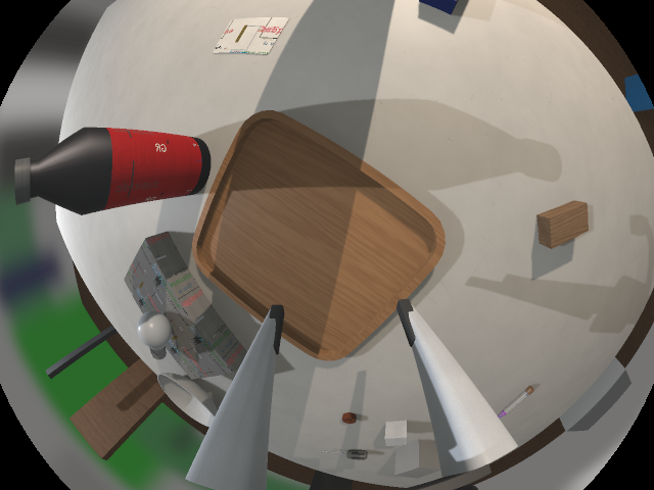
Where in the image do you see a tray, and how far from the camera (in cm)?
[312, 236], 19.7 cm

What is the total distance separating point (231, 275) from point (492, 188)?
0.277 m

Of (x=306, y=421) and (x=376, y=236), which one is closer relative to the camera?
(x=376, y=236)

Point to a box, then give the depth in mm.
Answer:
(183,309), 219 mm

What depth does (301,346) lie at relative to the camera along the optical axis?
224mm

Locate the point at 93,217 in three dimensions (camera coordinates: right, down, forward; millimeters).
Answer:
(-557, -65, 312)

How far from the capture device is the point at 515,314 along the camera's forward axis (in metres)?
0.172

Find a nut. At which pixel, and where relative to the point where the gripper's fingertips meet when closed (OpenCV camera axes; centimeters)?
[351, 419], offset (2.6, 21.4, 11.7)

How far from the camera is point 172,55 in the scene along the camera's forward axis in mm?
176

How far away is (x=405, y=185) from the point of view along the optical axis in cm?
17.1

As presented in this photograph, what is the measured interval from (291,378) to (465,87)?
38.5 centimetres

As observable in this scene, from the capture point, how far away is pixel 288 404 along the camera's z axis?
284 millimetres

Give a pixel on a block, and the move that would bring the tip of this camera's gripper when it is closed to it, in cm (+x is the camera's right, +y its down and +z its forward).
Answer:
[562,224], offset (21.0, -5.9, -1.3)

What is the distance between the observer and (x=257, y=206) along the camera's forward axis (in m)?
0.202

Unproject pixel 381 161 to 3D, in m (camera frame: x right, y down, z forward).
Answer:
(0.045, -0.069, 0.170)

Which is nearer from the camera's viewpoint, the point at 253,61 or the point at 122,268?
the point at 253,61

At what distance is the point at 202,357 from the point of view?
23.8cm

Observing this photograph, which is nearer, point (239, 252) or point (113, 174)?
point (113, 174)

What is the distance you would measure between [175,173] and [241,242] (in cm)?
9.8

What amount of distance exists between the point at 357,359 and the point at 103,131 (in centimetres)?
32.4

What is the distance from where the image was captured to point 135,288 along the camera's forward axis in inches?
9.59

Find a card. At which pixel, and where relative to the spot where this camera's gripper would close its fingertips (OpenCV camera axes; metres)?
(250,35), offset (-0.093, -0.270, 0.021)

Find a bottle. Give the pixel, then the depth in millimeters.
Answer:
(113,169), 97 millimeters
